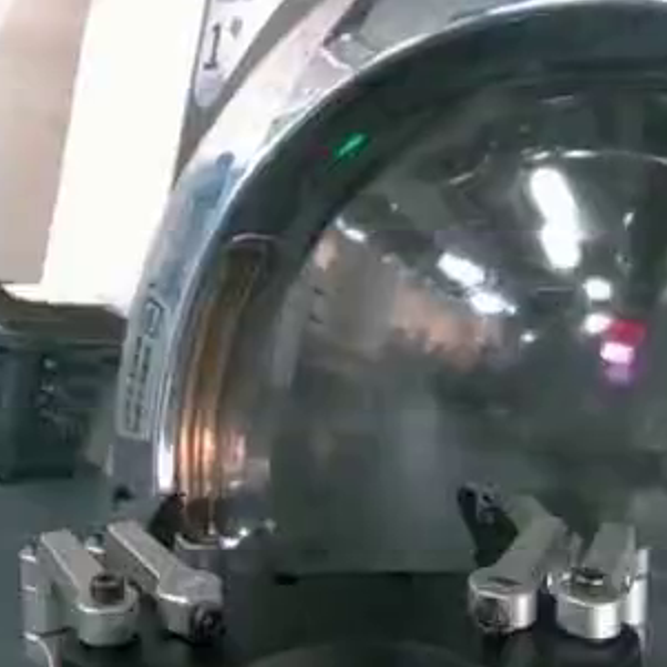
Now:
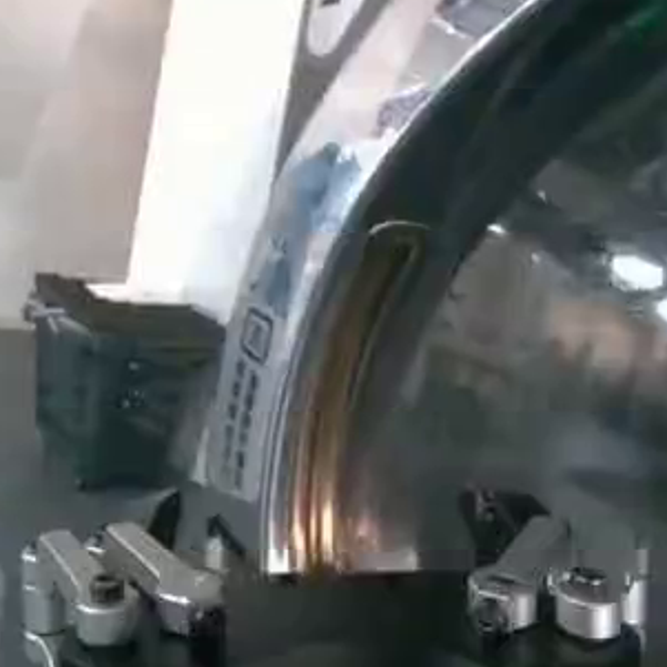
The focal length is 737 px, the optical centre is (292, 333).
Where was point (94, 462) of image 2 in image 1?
[10, 456]
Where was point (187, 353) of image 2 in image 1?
[99, 350]
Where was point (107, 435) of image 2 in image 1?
[23, 428]
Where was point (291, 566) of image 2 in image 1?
[172, 487]
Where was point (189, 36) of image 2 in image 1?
[106, 47]
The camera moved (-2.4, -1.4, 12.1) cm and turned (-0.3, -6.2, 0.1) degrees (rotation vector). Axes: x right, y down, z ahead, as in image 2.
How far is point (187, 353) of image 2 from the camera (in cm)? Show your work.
In image 1: (99, 350)
Lens distortion: small
Without the rotation = (99, 350) rotated by (0.3, 6.2, -0.1) degrees = (182, 346)
Shift in y = 346 - 353 = -7 px, too small to triangulate
Depth: about 166.5 cm
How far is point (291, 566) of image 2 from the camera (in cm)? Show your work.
In image 1: (172, 487)
Lens distortion: small
Without the rotation = (172, 487) rotated by (0.3, 6.2, -0.1) degrees = (253, 481)
Shift in y = 481 - 566 = -85 px
Pixels from centre = 481 - 333 = 148 px
Depth = (focal length * move down - pixels from centre * move ahead) / shift = (737 * (-1.4) - 148 * 12.1) / (-85) = (-1031.8 - 1790.8) / (-85) = -2822.6 / (-85) = 33.2 cm
